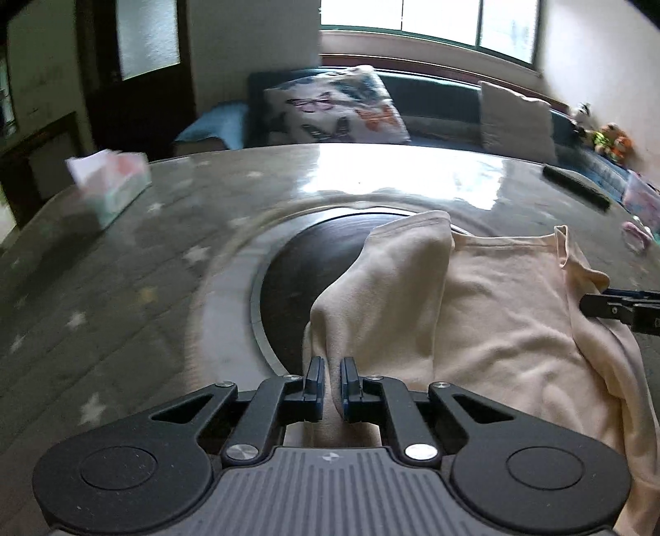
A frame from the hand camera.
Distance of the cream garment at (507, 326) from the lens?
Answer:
Somewhere near 206 mm.
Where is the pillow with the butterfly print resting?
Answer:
On the blue sofa
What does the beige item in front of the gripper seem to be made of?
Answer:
It seems to be made of soft fabric.
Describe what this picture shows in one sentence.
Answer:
A black gripper is positioned at a cream-coloured cloth item on a table with a dark round centre, with a tissue box on the left and a blue sofa with pillows beneath a window in the background.
